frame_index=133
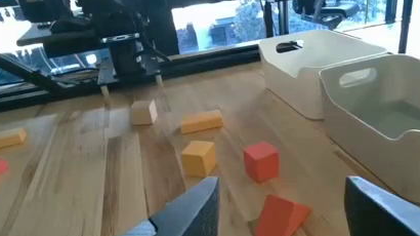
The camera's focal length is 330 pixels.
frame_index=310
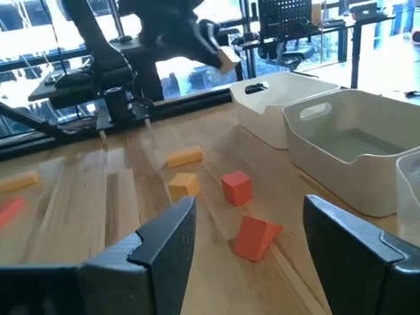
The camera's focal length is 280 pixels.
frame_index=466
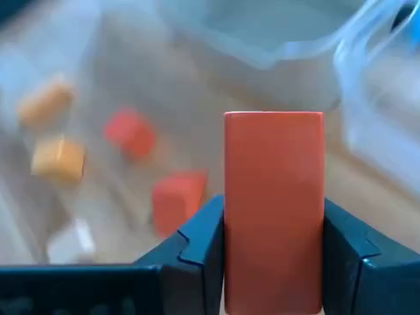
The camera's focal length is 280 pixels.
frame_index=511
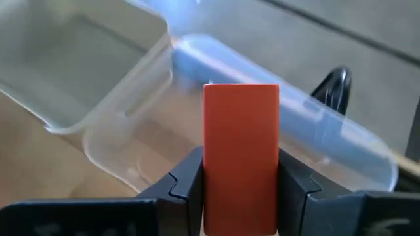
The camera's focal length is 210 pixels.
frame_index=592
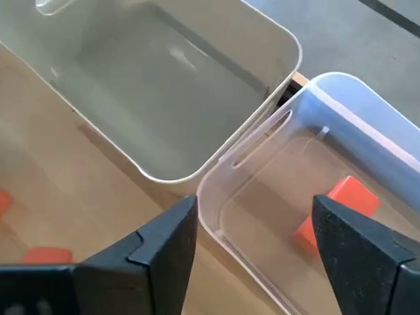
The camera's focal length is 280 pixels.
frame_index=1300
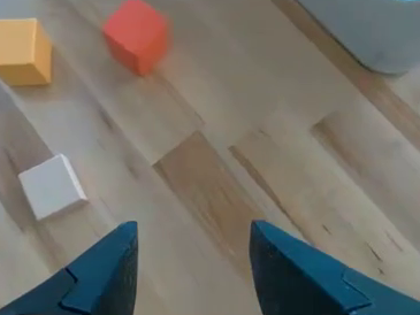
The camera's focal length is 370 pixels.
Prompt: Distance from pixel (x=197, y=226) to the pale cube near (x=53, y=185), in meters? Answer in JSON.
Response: {"estimate_m": 0.09}

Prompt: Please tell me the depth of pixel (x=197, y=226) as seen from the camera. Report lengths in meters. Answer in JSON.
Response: {"estimate_m": 0.22}

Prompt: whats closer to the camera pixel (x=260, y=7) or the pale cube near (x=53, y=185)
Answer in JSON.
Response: {"estimate": "pale cube near (x=53, y=185)"}

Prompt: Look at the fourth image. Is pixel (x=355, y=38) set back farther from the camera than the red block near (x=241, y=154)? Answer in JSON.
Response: {"estimate": true}

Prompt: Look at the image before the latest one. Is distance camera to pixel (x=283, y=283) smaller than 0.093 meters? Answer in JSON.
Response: {"estimate": false}

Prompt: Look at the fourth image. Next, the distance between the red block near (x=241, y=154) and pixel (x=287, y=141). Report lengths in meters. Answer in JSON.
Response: {"estimate_m": 0.17}

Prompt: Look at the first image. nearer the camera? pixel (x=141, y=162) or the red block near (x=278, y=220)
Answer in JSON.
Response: {"estimate": "red block near (x=278, y=220)"}

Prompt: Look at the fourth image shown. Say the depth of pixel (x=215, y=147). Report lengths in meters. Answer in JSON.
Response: {"estimate_m": 0.08}

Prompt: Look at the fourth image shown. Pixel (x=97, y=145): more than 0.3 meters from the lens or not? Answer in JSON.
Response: {"estimate": false}

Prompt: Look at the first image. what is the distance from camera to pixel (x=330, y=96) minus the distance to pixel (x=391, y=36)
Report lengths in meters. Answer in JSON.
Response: {"estimate_m": -3.06}

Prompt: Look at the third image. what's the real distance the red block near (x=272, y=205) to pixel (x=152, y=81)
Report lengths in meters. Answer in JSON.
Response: {"estimate_m": 0.27}

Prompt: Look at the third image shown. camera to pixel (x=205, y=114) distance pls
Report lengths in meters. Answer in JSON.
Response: {"estimate_m": 0.27}

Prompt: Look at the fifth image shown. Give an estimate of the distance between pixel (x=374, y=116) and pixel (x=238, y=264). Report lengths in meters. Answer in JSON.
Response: {"estimate_m": 0.15}

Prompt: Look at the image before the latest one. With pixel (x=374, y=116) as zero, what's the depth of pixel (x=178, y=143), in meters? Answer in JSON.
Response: {"estimate_m": 0.07}

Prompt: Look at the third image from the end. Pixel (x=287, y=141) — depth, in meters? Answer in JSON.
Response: {"estimate_m": 0.23}

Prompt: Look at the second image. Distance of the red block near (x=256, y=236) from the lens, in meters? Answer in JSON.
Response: {"estimate_m": 0.28}

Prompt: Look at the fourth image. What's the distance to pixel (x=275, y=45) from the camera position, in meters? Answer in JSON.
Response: {"estimate_m": 1.23}

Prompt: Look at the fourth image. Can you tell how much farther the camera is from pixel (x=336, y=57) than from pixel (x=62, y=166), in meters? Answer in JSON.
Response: {"estimate_m": 0.97}

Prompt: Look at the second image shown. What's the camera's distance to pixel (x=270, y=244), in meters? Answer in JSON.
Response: {"estimate_m": 0.29}

